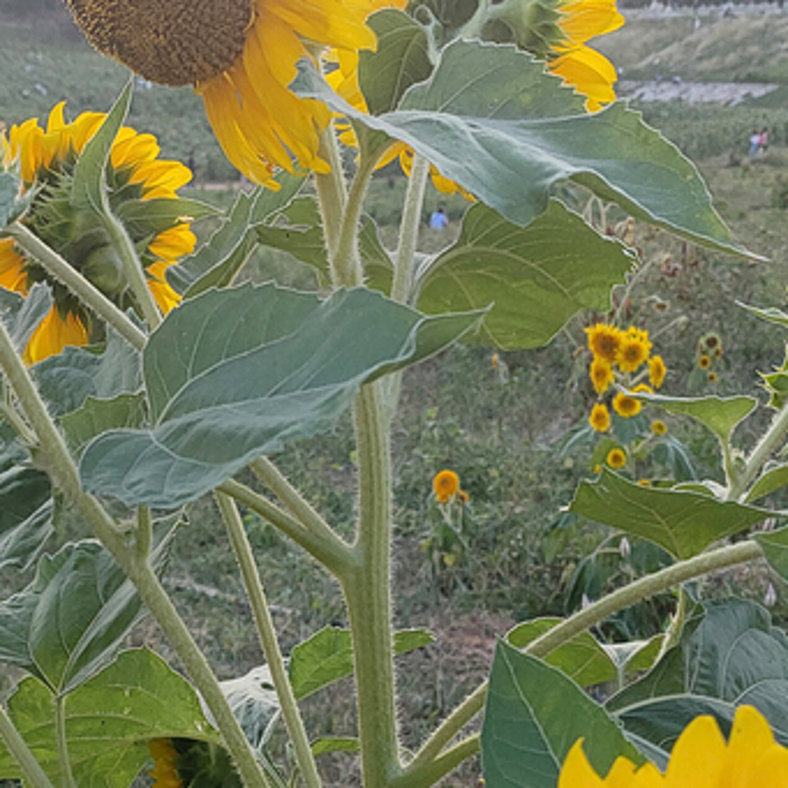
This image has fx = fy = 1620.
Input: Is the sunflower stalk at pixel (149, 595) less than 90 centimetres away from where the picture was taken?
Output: Yes.
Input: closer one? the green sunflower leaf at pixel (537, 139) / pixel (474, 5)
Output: The green sunflower leaf at pixel (537, 139).
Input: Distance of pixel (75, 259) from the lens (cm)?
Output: 81.9 centimetres.
